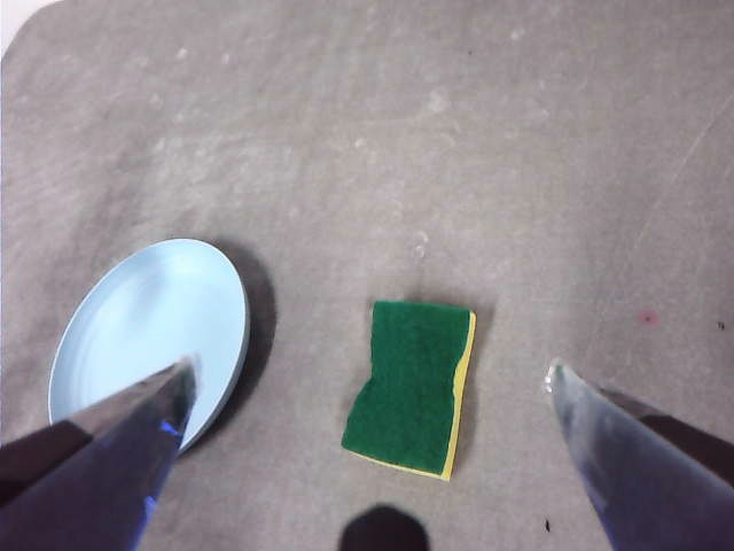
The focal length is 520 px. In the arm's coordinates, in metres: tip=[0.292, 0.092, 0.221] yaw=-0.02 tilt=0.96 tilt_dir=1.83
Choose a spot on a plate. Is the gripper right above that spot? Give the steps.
Plate: pixel (150, 338)
Going straight down, the gripper lands at: (500, 493)
Error right in the picture: about -0.287 m
Error up in the picture: about 0.136 m
Picture right, in the arm's axes = (cos(yaw), sin(yaw)) = (cos(-0.02), sin(-0.02)) = (1.000, -0.020)
Picture up, in the arm's axes = (-sin(yaw), cos(yaw)) = (0.020, 1.000)
Move = error right * picture right + error up * picture up = -0.287 * (1.000, -0.020) + 0.136 * (0.020, 1.000) = (-0.284, 0.142) m
Target = tip + move = (0.292, 0.092) + (-0.284, 0.142) = (0.008, 0.234) m
Distance to move = sqrt((-0.284)^2 + 0.142^2) = 0.318 m
Lined up (within 0.02 m)? 0.318 >= 0.02, so no
